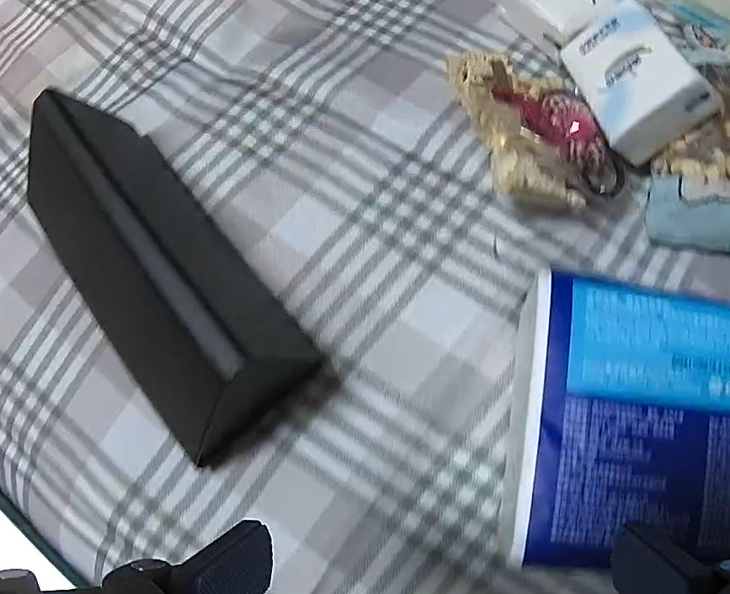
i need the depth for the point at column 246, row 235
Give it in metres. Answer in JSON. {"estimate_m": 0.275}
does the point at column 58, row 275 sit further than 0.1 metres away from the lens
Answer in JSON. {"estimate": true}
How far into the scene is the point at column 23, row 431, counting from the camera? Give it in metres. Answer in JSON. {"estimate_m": 0.256}
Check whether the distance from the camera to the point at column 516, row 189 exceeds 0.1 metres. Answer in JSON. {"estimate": true}
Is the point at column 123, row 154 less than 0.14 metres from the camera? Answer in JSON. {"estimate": false}
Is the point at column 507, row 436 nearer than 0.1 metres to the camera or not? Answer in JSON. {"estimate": false}
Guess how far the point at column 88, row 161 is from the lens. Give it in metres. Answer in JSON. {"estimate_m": 0.222}
